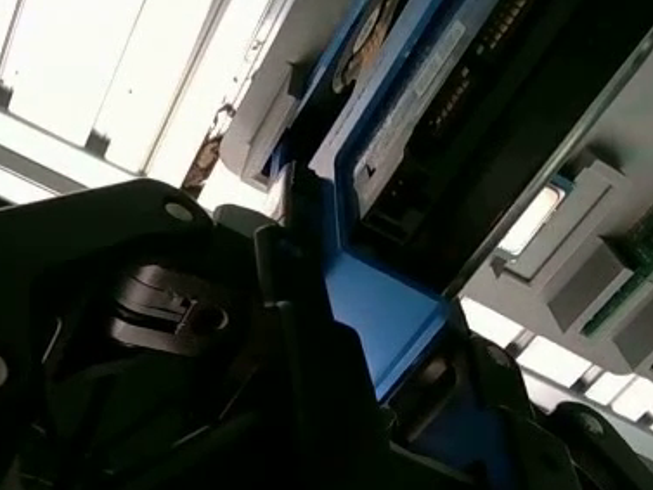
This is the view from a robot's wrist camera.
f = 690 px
[request] camera to the spot at pixel (x=203, y=333) distance pls
A) 5.9 centimeters B) 3.2 centimeters C) 10.9 centimeters
[reply] C
[request] What's the z-distance of the spot at pixel (x=314, y=58) from the camera?
A) 24.7 centimeters B) 38.2 centimeters
[reply] A
[request] If I'm looking through this camera, how far away is the spot at pixel (x=473, y=406)?
A) 11.4 centimeters B) 4.0 centimeters C) 6.7 centimeters
[reply] A
[request] How far into the scene is the spot at pixel (x=194, y=61), counting from the camera?
A) 25.2 centimeters B) 3.6 centimeters C) 6.8 centimeters D) 13.1 centimeters
[reply] A
[request] Estimate the camera's range to the spot at pixel (x=82, y=28).
A) 12.4 centimeters B) 48.9 centimeters C) 6.2 centimeters D) 24.6 centimeters
[reply] D
[request] What is the true 3D distance from the spot at pixel (x=499, y=352) to the spot at pixel (x=203, y=333)?
A) 11.7 centimeters B) 5.8 centimeters
[reply] B
[request] Tell me by how much the spot at pixel (x=70, y=73) is farther from the camera than the spot at pixel (x=499, y=352).
A) 22.1 centimeters B) 12.1 centimeters C) 6.6 centimeters
[reply] B
